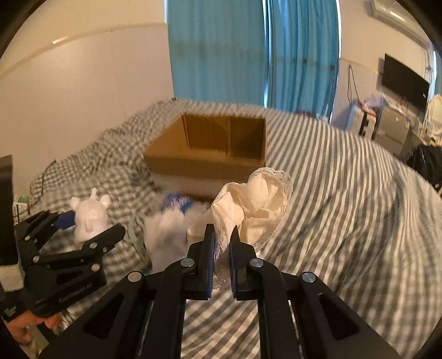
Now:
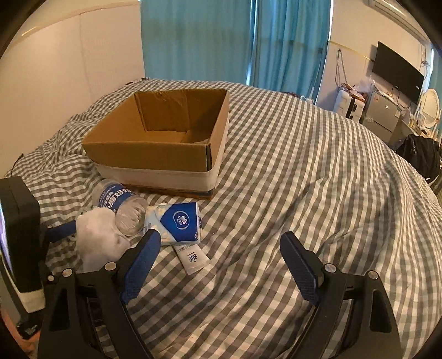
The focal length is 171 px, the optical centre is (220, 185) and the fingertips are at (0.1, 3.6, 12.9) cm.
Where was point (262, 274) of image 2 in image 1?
[301, 262]
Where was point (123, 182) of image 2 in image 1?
[179, 191]
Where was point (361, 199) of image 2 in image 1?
[372, 204]
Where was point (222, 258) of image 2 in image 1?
[270, 252]
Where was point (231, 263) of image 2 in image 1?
[277, 254]
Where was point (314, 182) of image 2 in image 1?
[335, 192]
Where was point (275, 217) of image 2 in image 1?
[307, 219]
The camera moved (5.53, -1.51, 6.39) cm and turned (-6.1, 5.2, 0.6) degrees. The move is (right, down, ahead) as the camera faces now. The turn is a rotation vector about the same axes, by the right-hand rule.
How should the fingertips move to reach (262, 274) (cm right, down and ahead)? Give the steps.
Same point in image 1: (301, 262)
Lens distortion: too large to triangulate
Estimated depth ≈ 16.9 cm
Right of the camera ≈ 4.6 cm
Down from the camera ≈ 10.0 cm
Offset = (right, down, depth) − fingertips = (4.6, 10.0, 16.9) − (0.1, 3.6, 12.9) = (4.5, 6.4, 4.0) cm
Between the fingers? no
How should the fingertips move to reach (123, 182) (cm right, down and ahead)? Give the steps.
Same point in image 1: (179, 191)
Lens distortion: too large to triangulate
Estimated depth ≈ 25.7 cm
Right of the camera ≈ -16.6 cm
Down from the camera ≈ -0.4 cm
Offset = (right, down, depth) − fingertips = (-16.6, -0.4, 25.7) − (0.1, 3.6, 12.9) = (-16.7, -4.0, 12.8) cm
Between the fingers? no
